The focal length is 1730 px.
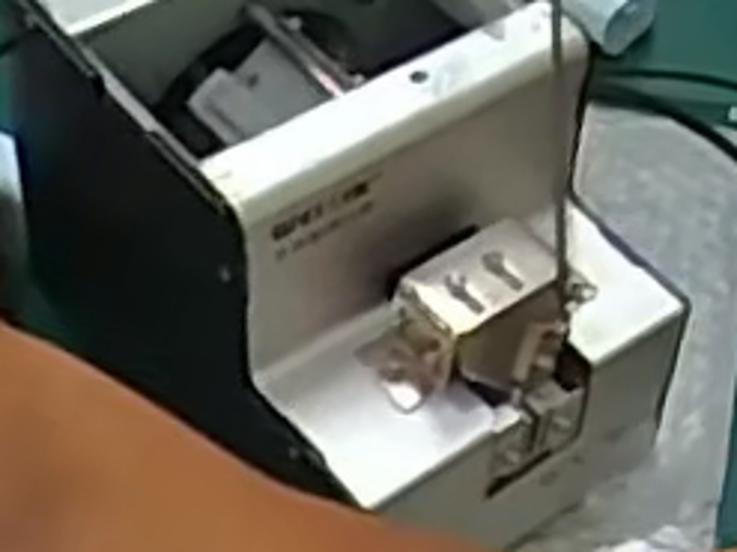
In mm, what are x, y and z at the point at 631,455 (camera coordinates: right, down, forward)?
(85, 58, 556)

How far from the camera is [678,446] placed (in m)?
0.561

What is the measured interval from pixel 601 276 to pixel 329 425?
0.313 ft

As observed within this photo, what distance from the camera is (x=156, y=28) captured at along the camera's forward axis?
50.2 cm

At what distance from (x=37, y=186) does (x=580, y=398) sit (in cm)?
19.5

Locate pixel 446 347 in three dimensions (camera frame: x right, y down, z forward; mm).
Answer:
(22, 20, 481)

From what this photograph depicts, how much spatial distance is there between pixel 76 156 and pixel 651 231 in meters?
0.210

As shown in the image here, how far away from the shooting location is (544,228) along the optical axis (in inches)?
20.60

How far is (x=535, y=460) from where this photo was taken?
0.510 m

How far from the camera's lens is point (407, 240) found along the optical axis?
501 mm

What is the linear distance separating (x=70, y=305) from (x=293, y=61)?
0.484 ft

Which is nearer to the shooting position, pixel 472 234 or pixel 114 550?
pixel 114 550

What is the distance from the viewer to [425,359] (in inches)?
19.19

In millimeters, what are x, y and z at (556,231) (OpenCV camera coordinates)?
(57, -14, 524)

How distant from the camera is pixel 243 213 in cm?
44.4

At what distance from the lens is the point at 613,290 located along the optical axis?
1.662ft

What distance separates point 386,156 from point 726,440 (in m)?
0.176

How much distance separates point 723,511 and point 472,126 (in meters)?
0.165

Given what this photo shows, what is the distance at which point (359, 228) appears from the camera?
478 millimetres
